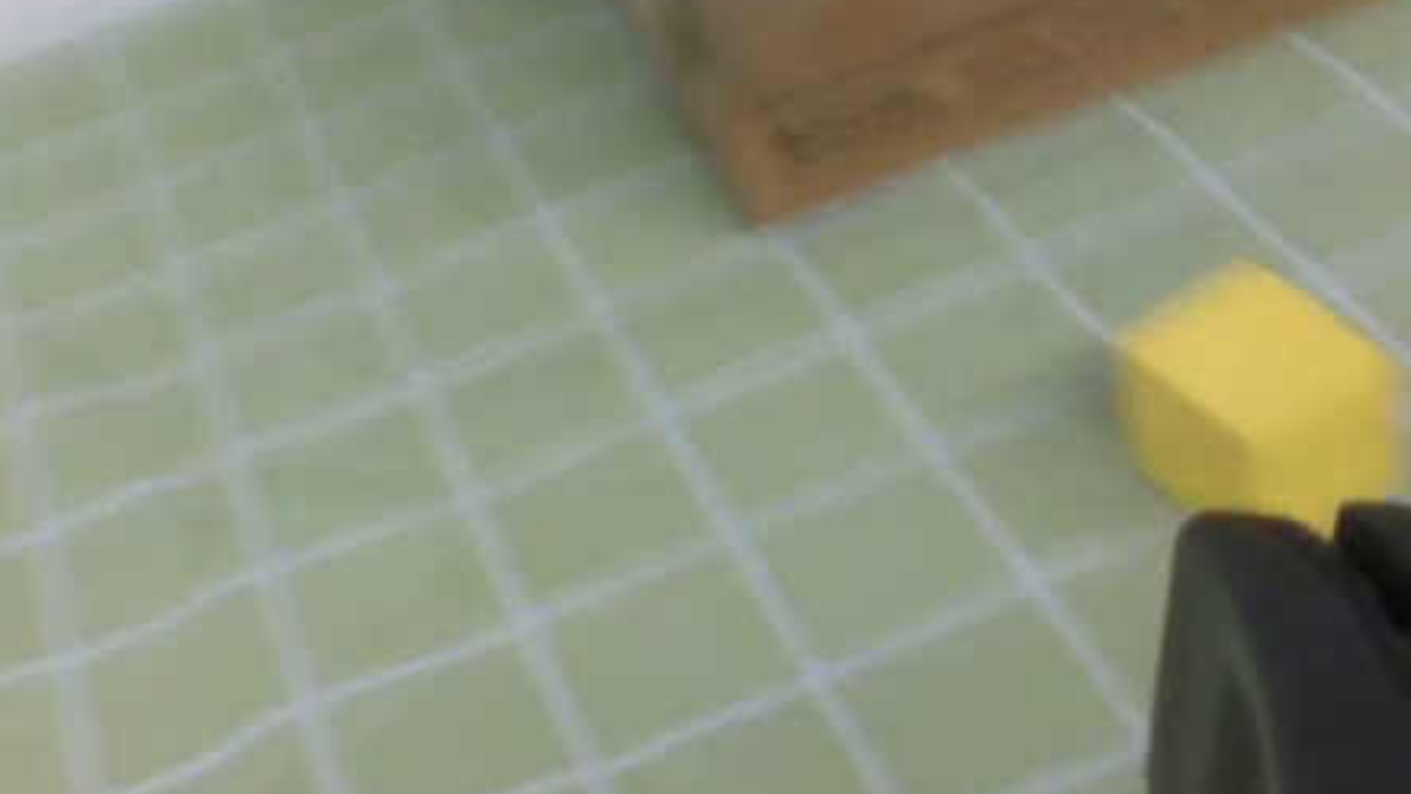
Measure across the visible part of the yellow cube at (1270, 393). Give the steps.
True size ≈ 4.9 cm
Endpoints: (1186, 510), (1332, 310)
Size in pixels = √((1332 − 1186)² + (510 − 310)²) = 248 px
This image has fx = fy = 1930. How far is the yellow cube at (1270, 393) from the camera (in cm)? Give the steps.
Depth = focal length × true size ÷ size in pixels = 1930 × 4.9 ÷ 248 = 38.1 cm
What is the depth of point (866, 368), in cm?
44.8
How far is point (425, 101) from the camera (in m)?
0.568
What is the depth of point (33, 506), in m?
0.471
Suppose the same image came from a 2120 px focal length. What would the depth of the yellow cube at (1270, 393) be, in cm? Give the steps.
Depth = focal length × true size ÷ size in pixels = 2120 × 4.9 ÷ 248 = 41.9 cm
